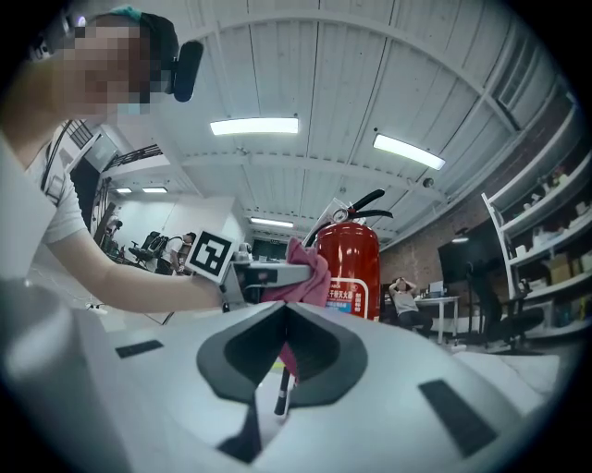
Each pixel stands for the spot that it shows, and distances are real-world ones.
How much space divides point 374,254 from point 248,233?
5139mm

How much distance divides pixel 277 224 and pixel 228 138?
242.6 cm

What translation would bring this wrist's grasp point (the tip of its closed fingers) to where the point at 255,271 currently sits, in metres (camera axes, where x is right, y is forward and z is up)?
(-0.049, 0.096, -0.002)

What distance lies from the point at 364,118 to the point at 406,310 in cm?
310.2

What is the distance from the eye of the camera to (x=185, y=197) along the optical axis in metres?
3.607

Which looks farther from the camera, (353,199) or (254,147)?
(353,199)

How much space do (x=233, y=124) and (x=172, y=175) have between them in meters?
2.931

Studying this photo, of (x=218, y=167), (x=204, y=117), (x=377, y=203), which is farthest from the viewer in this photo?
(x=377, y=203)

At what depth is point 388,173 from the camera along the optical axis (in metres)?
2.322

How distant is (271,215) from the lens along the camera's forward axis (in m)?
4.381

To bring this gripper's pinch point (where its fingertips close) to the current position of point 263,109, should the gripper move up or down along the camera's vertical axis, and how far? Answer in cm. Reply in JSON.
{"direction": "up", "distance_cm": 191.2}

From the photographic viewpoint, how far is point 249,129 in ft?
5.174

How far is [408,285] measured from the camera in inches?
84.89

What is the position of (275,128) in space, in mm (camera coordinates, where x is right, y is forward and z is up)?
(-229, 1553, 1381)

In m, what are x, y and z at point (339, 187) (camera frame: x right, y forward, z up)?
(1.053, 2.944, 1.073)

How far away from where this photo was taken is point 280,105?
5.142 feet

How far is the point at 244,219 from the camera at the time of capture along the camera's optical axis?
453.8cm

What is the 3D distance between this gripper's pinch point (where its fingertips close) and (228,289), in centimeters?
12.0

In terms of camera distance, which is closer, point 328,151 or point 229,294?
point 229,294

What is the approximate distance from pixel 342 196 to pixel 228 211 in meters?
2.932

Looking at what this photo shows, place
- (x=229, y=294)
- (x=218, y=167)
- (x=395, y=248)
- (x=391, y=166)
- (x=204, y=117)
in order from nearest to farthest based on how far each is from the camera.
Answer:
(x=229, y=294) < (x=204, y=117) < (x=391, y=166) < (x=218, y=167) < (x=395, y=248)

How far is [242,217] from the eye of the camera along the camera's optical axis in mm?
4348

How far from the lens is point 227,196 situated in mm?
3652

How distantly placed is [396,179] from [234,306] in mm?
3240

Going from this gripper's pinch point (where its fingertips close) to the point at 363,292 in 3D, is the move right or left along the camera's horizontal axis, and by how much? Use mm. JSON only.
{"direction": "right", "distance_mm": 117}

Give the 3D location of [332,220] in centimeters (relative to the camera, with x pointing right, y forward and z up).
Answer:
(8.7, 30.0, 3.2)
